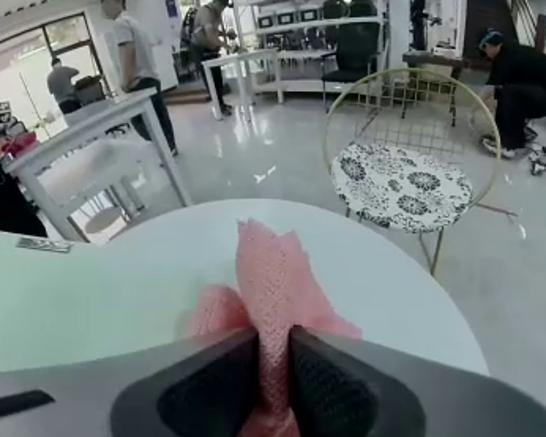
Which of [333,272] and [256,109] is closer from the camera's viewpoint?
[333,272]

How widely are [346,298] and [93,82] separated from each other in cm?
530.7

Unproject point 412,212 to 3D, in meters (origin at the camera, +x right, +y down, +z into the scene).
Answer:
(0.359, -0.014, 0.564)

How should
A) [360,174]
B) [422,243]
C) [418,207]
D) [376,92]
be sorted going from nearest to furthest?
1. [418,207]
2. [360,174]
3. [422,243]
4. [376,92]

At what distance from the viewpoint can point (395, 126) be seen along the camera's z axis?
2233 mm

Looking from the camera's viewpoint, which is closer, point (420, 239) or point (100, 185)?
point (100, 185)

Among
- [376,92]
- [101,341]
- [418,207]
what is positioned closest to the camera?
[101,341]

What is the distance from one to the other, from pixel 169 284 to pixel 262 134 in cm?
242.3

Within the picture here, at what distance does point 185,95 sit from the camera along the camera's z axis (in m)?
4.400

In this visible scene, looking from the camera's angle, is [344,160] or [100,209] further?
[100,209]

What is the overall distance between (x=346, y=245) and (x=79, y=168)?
1238 mm

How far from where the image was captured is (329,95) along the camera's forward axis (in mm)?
3147

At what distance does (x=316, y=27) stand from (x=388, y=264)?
3.635 metres

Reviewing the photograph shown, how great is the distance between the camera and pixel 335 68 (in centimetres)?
264.9

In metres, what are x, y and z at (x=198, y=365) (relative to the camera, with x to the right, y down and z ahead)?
(-0.024, 0.047, 0.068)

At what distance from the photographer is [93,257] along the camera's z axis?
1.047 ft

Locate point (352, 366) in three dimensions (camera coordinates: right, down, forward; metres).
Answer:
(0.025, 0.047, 0.067)

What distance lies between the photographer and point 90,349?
0.208 meters

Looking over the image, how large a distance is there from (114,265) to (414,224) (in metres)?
0.611

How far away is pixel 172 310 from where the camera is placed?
0.781 feet

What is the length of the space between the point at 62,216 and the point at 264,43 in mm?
3869

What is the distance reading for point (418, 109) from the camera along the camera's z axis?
2524 mm

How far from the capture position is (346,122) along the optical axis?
2445 millimetres
